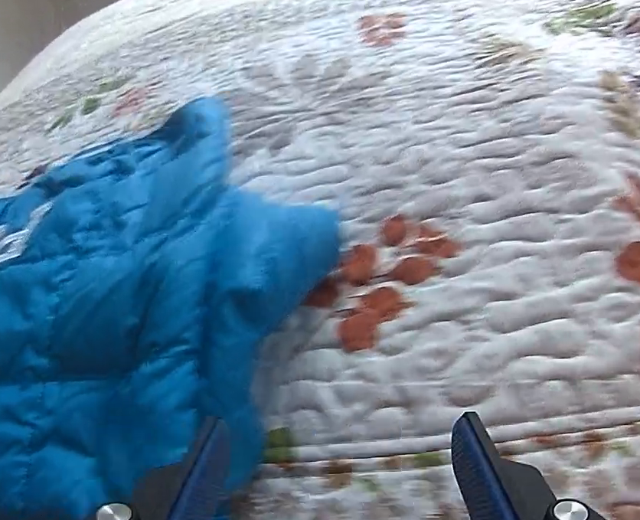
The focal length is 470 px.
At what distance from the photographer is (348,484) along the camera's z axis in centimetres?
16.1

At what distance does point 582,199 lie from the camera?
21.9 centimetres

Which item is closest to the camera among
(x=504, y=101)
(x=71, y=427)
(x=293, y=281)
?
(x=71, y=427)

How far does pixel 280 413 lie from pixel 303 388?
0.047 ft

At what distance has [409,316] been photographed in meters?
0.20

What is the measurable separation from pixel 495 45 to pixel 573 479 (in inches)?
13.55

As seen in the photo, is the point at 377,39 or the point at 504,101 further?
the point at 377,39

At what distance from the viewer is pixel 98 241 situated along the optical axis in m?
0.21

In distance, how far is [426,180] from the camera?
25.9 centimetres

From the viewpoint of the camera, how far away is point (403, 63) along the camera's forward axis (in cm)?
37.1

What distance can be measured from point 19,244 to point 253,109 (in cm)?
21.5

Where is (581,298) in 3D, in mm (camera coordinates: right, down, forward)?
(116, 15, 186)

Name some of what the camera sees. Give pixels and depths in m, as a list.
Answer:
- white floral quilt (571, 239): 0.207 m

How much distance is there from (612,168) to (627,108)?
95 mm

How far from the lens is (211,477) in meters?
0.10

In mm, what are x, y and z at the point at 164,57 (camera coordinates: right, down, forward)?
(-203, -267, 553)

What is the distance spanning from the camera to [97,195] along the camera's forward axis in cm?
23.3

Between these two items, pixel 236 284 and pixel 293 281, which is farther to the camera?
pixel 293 281
